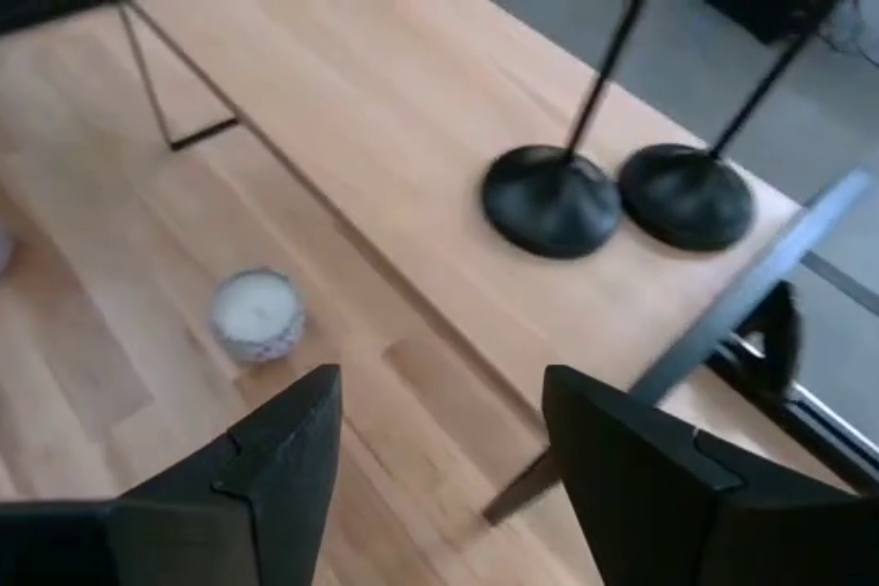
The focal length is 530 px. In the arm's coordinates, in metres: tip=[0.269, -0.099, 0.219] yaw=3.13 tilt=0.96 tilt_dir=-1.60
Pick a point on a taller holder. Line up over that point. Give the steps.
Taller holder: pixel (549, 194)
Going straight down, the gripper lands at: (410, 555)
Offset right in the image ≈ 0.059 m
Offset up in the image ≈ 0.131 m
Image right, in the arm's axes = (cos(yaw), sin(yaw)) = (cos(3.13), sin(3.13)) = (-1.000, 0.012)
Image up, in the arm's axes = (-sin(yaw), cos(yaw)) = (-0.012, -1.000)
Move = offset right × image right + offset up × image up = 0.059 × (-1.000, 0.012) + 0.131 × (-0.012, -1.000) = (-0.061, -0.130) m
New position = tip + move = (0.269, -0.099) + (-0.061, -0.130) = (0.208, -0.229) m
Distance to move = √((-0.061)² + (-0.130)²) = 0.144 m
Lined up before the move (within 0.02 m)? 0.144 ≥ 0.02, so no
